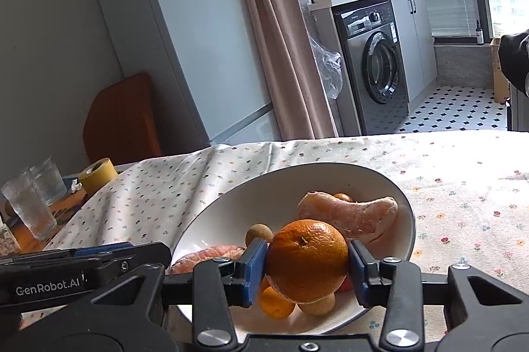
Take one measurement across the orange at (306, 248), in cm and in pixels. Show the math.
True size ≈ 3.4 cm
Endpoints: (306, 219), (306, 303)
Size in the image = 303 - 219 = 84 px
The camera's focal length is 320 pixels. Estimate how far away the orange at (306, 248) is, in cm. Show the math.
Depth = focal length · true size / size in the image = 320 · 3.4 / 84 = 13.0 cm
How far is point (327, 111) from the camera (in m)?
1.363
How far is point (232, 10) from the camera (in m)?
1.038
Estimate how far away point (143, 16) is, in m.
0.904
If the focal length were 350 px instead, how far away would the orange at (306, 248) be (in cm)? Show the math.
Depth = focal length · true size / size in the image = 350 · 3.4 / 84 = 14.2 cm
